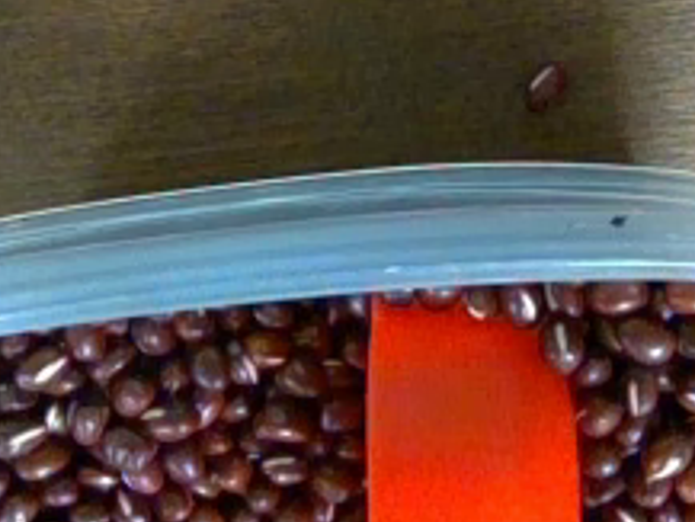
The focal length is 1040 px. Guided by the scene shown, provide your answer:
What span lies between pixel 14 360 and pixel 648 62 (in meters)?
0.112

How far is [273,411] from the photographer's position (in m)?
0.154

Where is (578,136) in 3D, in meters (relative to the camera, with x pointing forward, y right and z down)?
(0.181, 0.041, -0.022)

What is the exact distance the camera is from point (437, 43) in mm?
178

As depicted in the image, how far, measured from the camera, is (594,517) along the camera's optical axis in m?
0.148

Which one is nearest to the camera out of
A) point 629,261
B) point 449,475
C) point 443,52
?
point 629,261

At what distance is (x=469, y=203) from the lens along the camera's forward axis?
113 millimetres

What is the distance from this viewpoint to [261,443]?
0.510ft

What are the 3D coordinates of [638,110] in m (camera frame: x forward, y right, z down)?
(0.179, 0.051, -0.026)

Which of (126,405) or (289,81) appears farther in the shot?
(289,81)

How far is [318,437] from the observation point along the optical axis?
0.509 feet

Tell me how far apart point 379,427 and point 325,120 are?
0.066 m

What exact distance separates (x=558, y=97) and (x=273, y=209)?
0.263 ft

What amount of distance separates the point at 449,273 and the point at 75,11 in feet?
0.323

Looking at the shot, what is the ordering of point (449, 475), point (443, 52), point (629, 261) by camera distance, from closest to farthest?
point (629, 261)
point (449, 475)
point (443, 52)

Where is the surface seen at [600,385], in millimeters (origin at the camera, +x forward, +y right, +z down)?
(143, 36, 18)

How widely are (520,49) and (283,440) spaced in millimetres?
77

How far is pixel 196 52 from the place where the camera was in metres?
0.182

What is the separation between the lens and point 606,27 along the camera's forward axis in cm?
17.5

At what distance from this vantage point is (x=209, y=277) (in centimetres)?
11.4

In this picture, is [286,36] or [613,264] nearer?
[613,264]

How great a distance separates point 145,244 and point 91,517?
0.056m

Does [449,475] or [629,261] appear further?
[449,475]
